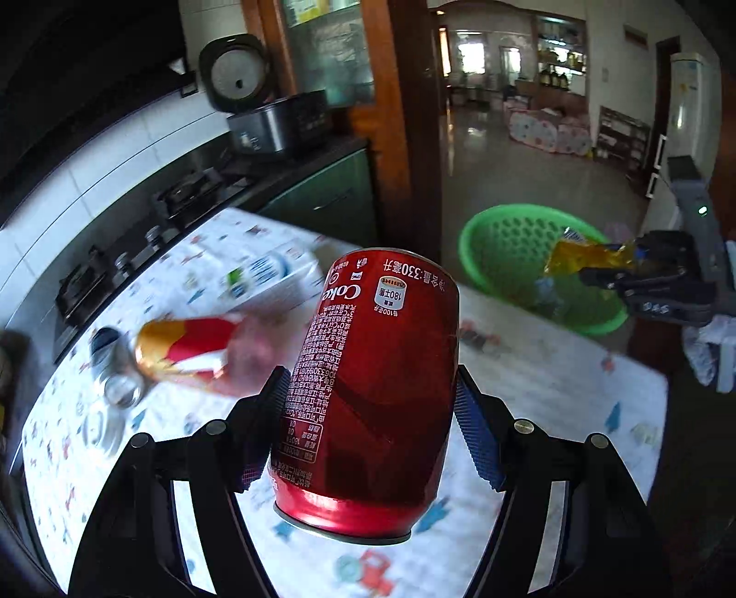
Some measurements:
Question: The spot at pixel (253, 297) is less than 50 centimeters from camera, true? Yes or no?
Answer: yes

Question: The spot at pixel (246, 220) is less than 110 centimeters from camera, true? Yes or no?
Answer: yes

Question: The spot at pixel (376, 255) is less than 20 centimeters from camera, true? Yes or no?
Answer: yes

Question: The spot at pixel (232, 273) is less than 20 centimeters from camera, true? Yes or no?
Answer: no

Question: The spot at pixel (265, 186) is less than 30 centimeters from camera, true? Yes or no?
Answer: no

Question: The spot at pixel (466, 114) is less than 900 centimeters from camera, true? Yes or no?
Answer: yes

